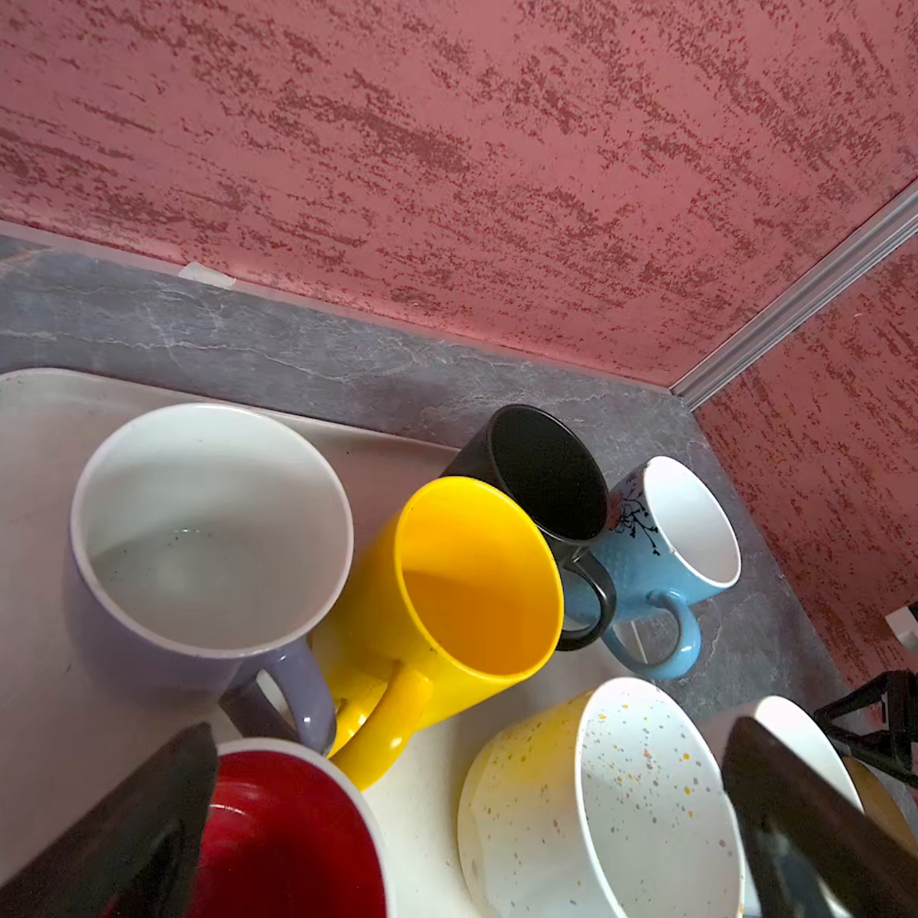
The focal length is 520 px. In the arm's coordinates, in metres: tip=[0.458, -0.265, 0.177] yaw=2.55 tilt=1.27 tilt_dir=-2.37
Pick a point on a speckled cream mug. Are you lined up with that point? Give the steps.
Speckled cream mug: at (607, 802)
Going straight down, the gripper lands at: (242, 859)
Offset right in the image ≈ 0.168 m
Offset up in the image ≈ 0.028 m
Image right, in the arm's axes = (cos(yaw), sin(yaw)) = (cos(2.55), sin(2.55)) = (-0.830, 0.558)
Image up, in the arm's axes = (-sin(yaw), cos(yaw)) = (-0.558, -0.830)
Move = offset right × image right + offset up × image up = 0.168 × (-0.830, 0.558) + 0.028 × (-0.558, -0.830) = (-0.155, 0.071) m
Target = tip + move = (0.458, -0.265) + (-0.155, 0.071) = (0.303, -0.194) m
Distance to move = √((-0.155)² + 0.071²) = 0.170 m
Lined up (within 0.02 m)? 0.170 ≥ 0.02, so no
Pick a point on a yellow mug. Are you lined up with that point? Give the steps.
Yellow mug: at (472, 587)
Going straight down, the gripper lands at: (242, 859)
Offset right in the image ≈ 0.070 m
Offset up in the image ≈ 0.100 m
Image right, in the arm's axes = (cos(yaw), sin(yaw)) = (cos(2.55), sin(2.55)) = (-0.830, 0.558)
Image up, in the arm's axes = (-sin(yaw), cos(yaw)) = (-0.558, -0.830)
Move = offset right × image right + offset up × image up = 0.070 × (-0.830, 0.558) + 0.100 × (-0.558, -0.830) = (-0.114, -0.044) m
Target = tip + move = (0.458, -0.265) + (-0.114, -0.044) = (0.344, -0.309) m
Distance to move = √((-0.114)² + (-0.044)²) = 0.122 m
Lined up (within 0.02 m)? 0.122 ≥ 0.02, so no
